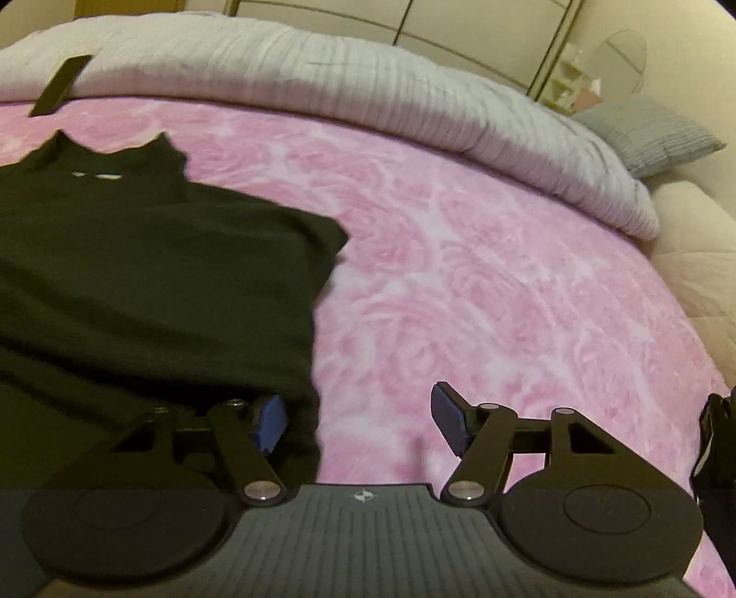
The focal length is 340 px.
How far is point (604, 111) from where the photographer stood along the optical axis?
73.2cm

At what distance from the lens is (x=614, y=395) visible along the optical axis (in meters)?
0.258

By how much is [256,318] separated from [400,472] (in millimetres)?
104

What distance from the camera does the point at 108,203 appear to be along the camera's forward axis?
0.686 feet

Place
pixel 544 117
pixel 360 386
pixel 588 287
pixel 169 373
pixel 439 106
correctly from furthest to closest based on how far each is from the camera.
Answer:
pixel 544 117
pixel 439 106
pixel 588 287
pixel 360 386
pixel 169 373

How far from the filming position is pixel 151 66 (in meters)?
0.374

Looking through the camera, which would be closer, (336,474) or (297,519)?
(297,519)

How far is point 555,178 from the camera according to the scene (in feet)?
1.883

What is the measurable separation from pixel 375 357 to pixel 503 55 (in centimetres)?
195.2

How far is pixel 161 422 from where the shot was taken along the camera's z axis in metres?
0.080

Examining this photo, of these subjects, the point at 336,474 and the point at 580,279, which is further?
the point at 580,279

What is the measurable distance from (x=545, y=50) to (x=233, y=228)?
2.082m

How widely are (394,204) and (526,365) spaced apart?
211 millimetres

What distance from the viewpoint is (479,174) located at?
53.9cm

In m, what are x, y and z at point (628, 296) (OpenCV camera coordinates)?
(0.415, -0.030, 0.433)

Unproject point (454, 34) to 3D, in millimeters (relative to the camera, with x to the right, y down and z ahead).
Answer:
(444, -1438, 1283)

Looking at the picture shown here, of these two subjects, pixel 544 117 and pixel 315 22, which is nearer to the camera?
pixel 544 117

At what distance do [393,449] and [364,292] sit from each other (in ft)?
0.386

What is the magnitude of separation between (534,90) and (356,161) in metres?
1.735

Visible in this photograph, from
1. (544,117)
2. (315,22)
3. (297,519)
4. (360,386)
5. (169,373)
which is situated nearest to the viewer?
(297,519)

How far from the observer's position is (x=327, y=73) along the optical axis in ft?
1.462

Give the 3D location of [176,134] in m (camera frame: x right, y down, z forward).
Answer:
(-0.238, -0.226, 0.338)

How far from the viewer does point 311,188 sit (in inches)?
12.82
